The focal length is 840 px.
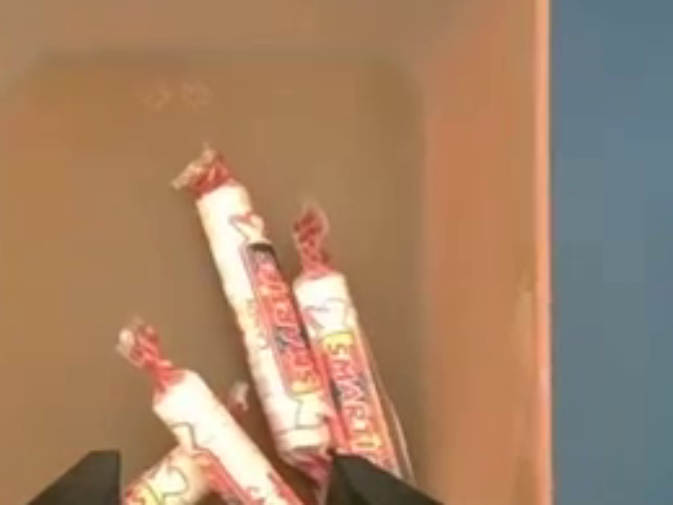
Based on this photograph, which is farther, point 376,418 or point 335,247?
point 335,247

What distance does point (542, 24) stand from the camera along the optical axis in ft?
0.482

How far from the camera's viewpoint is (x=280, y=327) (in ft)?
0.604

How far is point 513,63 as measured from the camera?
156mm

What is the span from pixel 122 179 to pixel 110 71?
0.097ft

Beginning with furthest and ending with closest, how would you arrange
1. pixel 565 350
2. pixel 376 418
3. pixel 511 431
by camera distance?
1. pixel 565 350
2. pixel 376 418
3. pixel 511 431

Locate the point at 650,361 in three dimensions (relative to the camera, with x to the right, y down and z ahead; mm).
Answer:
(68, 25, 203)

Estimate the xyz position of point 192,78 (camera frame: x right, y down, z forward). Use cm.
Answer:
(-3.6, -4.3, 21.2)

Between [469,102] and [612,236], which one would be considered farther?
[612,236]

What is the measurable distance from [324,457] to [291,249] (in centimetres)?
5.1

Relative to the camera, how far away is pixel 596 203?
212 mm

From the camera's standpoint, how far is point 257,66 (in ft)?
0.702

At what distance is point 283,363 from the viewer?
0.181 metres

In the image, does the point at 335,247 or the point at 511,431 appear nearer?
the point at 511,431

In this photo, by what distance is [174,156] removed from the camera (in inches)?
8.13

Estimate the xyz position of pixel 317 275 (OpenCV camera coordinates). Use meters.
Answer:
(-0.005, 0.005, 0.188)

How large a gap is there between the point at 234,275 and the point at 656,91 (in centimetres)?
10.9

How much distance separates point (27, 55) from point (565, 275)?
0.141 m

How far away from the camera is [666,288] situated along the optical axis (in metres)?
0.207

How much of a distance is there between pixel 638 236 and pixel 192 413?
0.364ft

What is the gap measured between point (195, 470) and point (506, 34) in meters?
0.102

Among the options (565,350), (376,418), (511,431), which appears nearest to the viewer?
(511,431)

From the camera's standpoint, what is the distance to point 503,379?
145 millimetres
